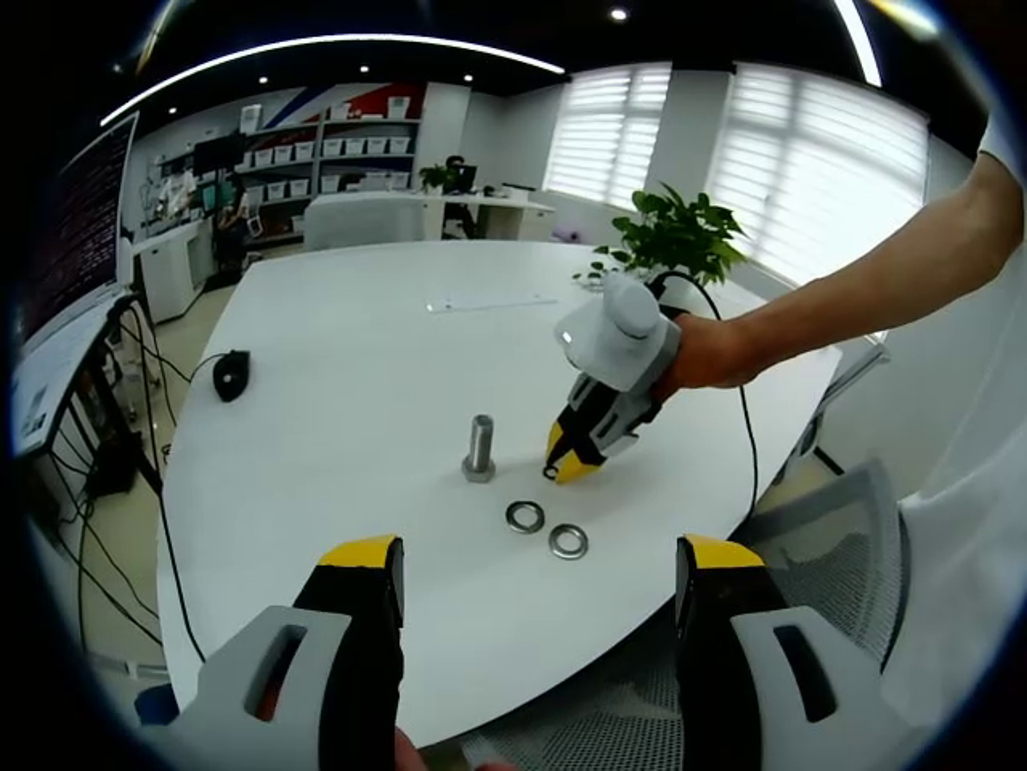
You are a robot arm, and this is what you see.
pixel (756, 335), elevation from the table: 20.4 centimetres
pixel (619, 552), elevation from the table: 0.0 centimetres
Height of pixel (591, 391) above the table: 9.4 centimetres
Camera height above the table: 26.4 centimetres
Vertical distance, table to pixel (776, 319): 22.2 centimetres
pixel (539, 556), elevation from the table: 0.0 centimetres
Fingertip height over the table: 15.1 centimetres
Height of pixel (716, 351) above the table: 18.1 centimetres
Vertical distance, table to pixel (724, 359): 17.8 centimetres
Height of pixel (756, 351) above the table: 19.3 centimetres
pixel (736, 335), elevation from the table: 19.7 centimetres
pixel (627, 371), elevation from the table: 15.3 centimetres
